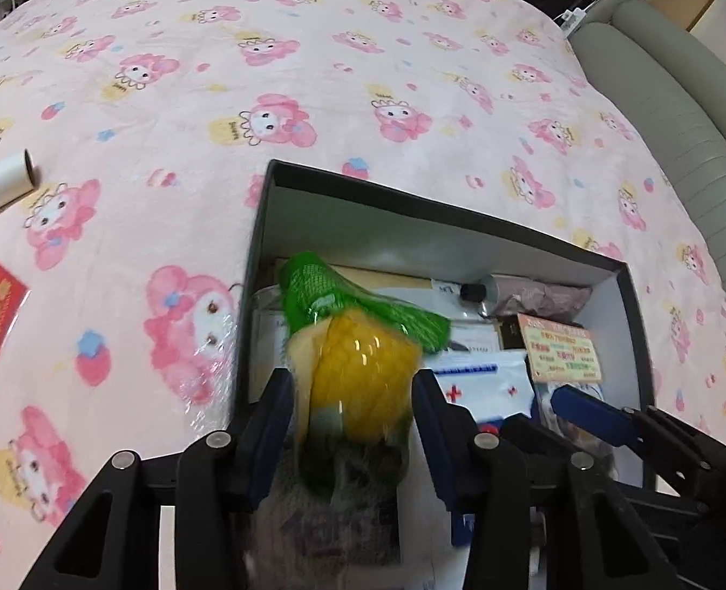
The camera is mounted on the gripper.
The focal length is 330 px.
Relative to the camera, the point at (x=120, y=328) sits at a depth of 166 millimeters.
In the real scene, the point at (x=345, y=340) and the point at (x=120, y=328) are separated by 149 millimeters, point to point.
The camera sees the point at (x=284, y=329) at a depth of 178 millimeters.
The point at (x=68, y=259) sits 164 millimeters from the camera.
